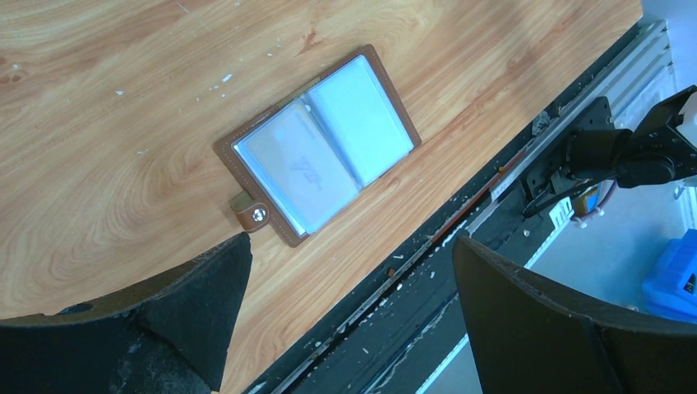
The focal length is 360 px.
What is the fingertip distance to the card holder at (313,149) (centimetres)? Roughly 15.4 centimetres
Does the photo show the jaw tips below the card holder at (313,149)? Yes
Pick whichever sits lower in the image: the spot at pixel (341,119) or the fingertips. The fingertips
